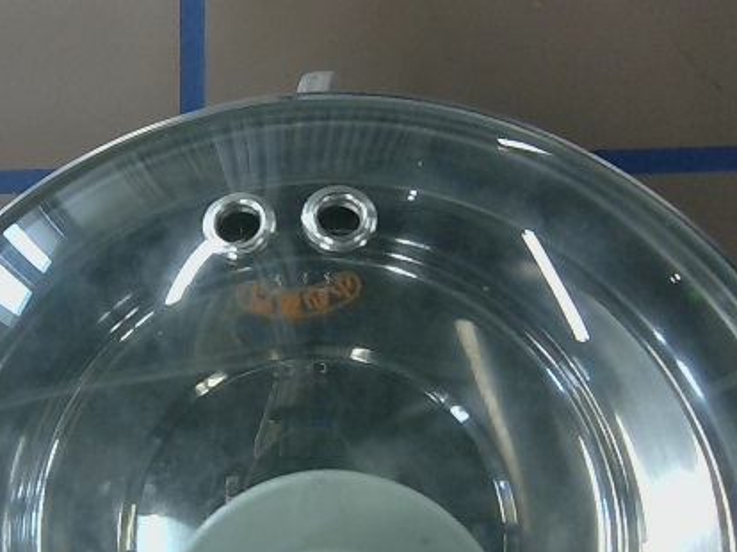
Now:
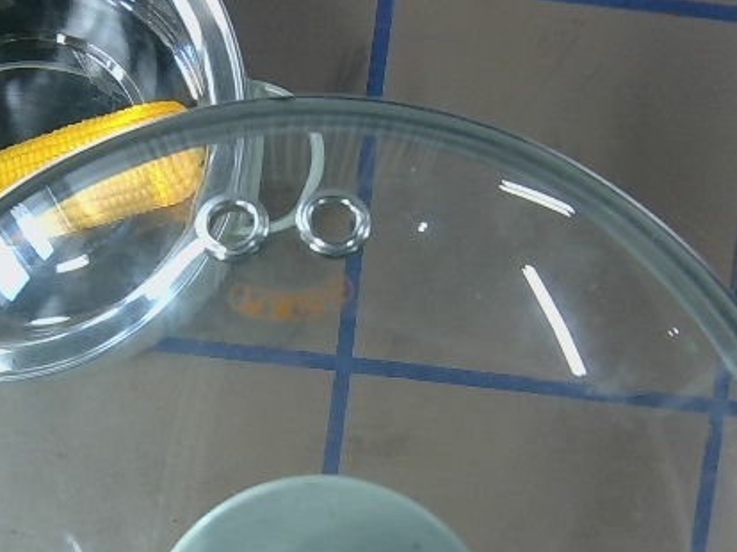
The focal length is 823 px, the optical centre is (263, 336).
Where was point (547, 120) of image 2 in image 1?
out of view
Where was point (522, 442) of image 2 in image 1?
out of view
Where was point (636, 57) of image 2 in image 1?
out of view
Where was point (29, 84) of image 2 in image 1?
hidden
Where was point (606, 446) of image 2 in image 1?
out of view
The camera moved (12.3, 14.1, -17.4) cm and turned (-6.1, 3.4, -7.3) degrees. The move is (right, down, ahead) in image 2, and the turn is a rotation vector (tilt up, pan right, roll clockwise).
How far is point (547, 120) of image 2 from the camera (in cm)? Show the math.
Match in image 1: out of view, so can't triangulate
Estimated depth ≈ 49.9 cm
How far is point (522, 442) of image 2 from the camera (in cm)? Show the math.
Match in image 1: out of view, so can't triangulate
Estimated depth ≈ 51.1 cm
